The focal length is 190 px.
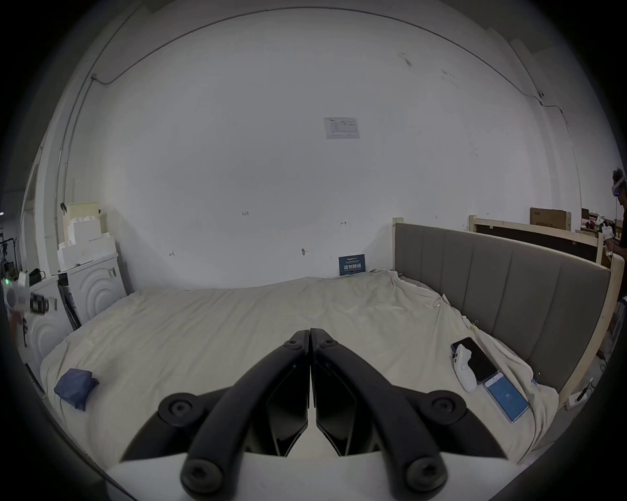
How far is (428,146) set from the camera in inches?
42.22

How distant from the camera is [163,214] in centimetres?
104.7

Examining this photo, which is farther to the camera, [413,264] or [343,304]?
[413,264]

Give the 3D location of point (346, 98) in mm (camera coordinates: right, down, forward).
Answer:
(225, -1046, 979)

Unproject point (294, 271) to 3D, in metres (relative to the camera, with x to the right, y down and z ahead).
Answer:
(-0.122, 0.130, 1.181)

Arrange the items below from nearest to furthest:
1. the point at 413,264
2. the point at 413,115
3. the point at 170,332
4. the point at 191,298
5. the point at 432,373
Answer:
1. the point at 432,373
2. the point at 170,332
3. the point at 413,264
4. the point at 191,298
5. the point at 413,115

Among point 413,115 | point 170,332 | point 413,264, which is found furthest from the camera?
point 413,115

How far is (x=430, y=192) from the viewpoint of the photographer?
1.140 m

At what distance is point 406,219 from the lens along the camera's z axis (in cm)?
116.5

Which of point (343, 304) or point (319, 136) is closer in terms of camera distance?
point (343, 304)

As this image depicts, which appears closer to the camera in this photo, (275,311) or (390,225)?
(275,311)

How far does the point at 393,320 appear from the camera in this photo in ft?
1.939

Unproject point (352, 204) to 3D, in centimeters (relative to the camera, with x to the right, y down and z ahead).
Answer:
(24.4, -29.1, 113.0)

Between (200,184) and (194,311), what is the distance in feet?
2.628

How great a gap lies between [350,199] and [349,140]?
39.7cm

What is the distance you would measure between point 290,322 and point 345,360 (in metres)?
0.656

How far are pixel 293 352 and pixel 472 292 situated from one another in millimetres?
654

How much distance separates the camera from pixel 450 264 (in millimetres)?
578

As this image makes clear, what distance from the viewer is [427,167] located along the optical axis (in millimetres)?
1103

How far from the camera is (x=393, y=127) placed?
1.037 m

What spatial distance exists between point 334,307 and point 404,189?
3.027ft

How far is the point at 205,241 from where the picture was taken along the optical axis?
3.639 ft

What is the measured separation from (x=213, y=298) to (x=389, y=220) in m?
1.204
